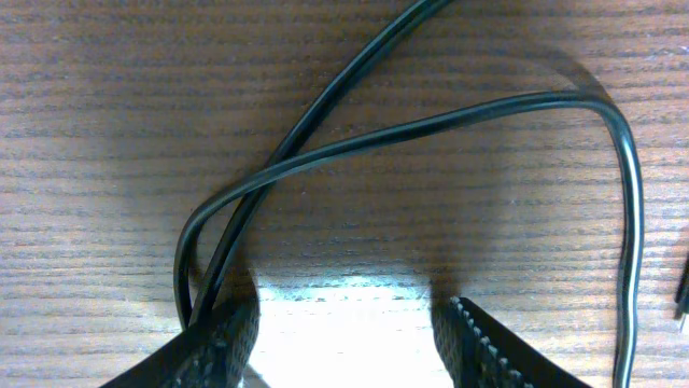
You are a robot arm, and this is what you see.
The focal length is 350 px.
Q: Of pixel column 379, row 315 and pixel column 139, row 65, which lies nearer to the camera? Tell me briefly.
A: Pixel column 139, row 65 sits closer.
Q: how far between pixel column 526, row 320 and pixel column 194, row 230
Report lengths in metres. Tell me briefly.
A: They're about 0.096 meters apart.
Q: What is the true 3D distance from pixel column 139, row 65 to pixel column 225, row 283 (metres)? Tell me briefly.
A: It's about 0.056 meters.
